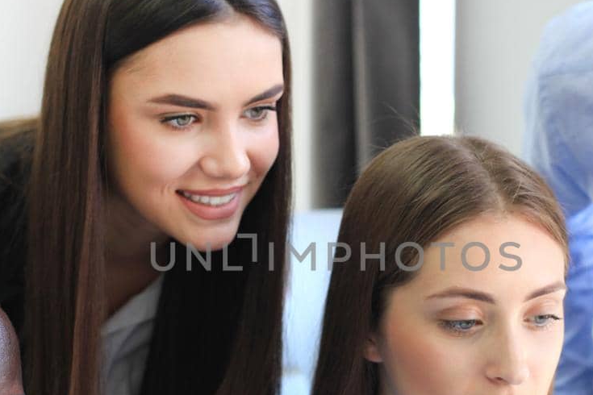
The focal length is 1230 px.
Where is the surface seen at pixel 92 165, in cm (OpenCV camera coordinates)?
(-21, -3, 127)

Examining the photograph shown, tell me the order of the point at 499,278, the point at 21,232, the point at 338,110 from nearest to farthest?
the point at 499,278 → the point at 21,232 → the point at 338,110

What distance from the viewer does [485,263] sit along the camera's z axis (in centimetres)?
115

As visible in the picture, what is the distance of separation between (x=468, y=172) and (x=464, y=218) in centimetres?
6

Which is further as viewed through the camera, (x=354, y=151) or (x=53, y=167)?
(x=354, y=151)

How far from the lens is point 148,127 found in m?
1.26

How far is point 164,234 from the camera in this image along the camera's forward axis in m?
1.44

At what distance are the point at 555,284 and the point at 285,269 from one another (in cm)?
34

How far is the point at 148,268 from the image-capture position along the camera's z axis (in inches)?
57.9

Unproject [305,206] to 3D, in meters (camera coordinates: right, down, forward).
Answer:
(0.02, 0.03, 3.34)

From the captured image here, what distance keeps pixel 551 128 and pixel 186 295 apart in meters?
0.49

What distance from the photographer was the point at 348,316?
1.22 m

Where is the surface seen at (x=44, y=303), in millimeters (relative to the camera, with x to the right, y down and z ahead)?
(-264, 112, 1302)

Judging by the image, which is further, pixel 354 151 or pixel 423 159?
pixel 354 151

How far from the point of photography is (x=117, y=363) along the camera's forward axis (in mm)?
1467

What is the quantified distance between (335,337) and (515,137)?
4.80 ft

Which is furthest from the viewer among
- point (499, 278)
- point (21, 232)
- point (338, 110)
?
point (338, 110)

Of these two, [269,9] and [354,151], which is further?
[354,151]

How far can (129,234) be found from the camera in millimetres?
1408

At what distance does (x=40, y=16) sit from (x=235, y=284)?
2.38 m

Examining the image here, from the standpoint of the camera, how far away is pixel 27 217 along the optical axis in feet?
4.42

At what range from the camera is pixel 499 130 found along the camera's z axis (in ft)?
8.78

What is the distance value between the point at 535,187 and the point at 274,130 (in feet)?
0.95
